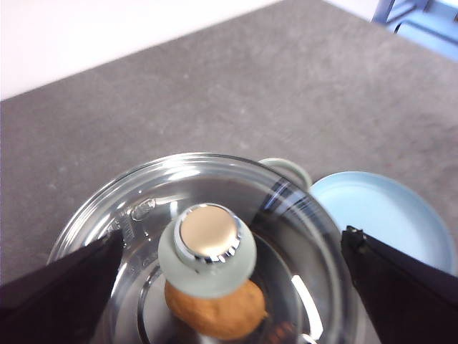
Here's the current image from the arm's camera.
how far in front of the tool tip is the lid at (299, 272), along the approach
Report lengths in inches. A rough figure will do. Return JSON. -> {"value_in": 6}
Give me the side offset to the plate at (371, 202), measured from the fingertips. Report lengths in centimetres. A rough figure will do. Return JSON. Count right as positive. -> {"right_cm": 20}
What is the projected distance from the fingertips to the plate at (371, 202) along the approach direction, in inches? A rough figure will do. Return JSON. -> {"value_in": 13}
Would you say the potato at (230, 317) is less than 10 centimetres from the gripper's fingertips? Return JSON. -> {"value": false}
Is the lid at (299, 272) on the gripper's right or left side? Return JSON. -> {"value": "right"}
